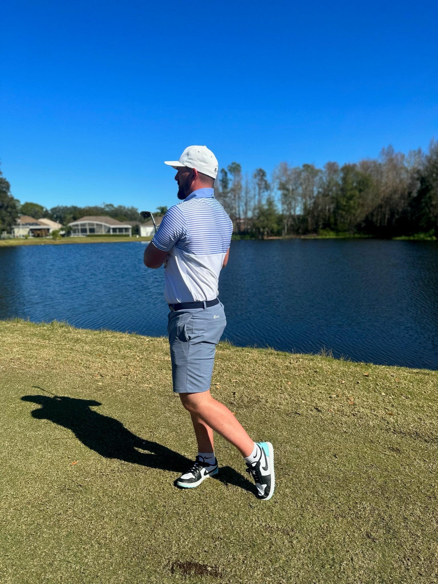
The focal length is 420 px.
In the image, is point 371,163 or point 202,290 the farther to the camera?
point 371,163

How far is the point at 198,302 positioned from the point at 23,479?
1785 millimetres

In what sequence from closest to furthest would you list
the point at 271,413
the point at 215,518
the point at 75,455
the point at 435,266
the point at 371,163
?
the point at 215,518 < the point at 75,455 < the point at 271,413 < the point at 435,266 < the point at 371,163

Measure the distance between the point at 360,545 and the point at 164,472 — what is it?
1412 mm

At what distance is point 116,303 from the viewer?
15.5m

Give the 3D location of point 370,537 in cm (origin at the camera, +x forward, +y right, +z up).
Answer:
(237, 86, -139)

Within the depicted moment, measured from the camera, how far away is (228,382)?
5023 millimetres

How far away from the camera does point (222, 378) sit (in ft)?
16.8

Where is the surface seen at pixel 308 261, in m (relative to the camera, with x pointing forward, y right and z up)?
(31.58, 6.77, 2.30)

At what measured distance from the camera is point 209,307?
107 inches

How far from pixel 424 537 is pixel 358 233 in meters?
75.1

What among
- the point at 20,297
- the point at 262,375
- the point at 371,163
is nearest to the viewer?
the point at 262,375

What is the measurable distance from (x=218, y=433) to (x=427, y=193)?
6554 cm

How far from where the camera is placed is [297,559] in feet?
7.28

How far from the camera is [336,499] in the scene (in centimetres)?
271

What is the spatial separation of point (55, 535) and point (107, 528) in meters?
0.29

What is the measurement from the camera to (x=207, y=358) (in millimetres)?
2764

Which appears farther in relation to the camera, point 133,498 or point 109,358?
point 109,358

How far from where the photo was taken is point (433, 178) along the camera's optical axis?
60438 mm

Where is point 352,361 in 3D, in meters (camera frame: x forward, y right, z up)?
(6.51, 2.08, -1.09)

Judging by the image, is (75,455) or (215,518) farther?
(75,455)

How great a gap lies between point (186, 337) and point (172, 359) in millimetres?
194

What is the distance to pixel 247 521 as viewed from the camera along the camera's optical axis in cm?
251
